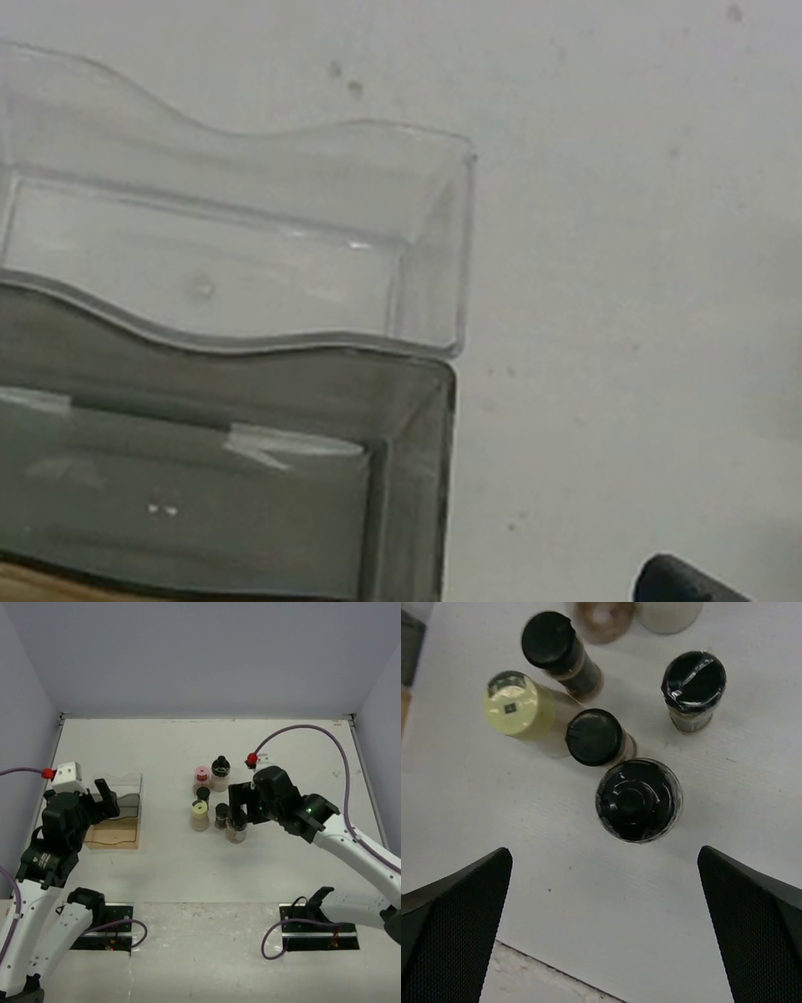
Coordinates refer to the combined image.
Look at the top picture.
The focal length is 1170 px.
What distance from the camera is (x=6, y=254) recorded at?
405 millimetres

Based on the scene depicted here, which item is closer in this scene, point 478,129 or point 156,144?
point 156,144

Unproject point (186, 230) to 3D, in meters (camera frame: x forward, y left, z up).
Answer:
(0.425, 0.078, 0.025)

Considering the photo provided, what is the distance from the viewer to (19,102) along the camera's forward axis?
428 mm

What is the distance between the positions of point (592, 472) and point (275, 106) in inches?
7.22

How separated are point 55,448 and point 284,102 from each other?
0.163 m

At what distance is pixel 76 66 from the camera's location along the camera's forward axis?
0.437m

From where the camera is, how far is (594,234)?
467mm

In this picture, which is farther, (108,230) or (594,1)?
(594,1)

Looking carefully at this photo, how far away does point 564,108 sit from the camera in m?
0.488

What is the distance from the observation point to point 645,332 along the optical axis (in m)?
0.454

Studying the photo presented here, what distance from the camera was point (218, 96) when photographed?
0.452 metres

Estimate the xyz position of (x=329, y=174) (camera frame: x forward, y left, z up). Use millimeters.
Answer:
(448, 28, 47)

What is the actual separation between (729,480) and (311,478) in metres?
0.159

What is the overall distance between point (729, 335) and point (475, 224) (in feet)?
0.355

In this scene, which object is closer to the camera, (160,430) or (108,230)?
(160,430)

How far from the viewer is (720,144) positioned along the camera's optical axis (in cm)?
50.0
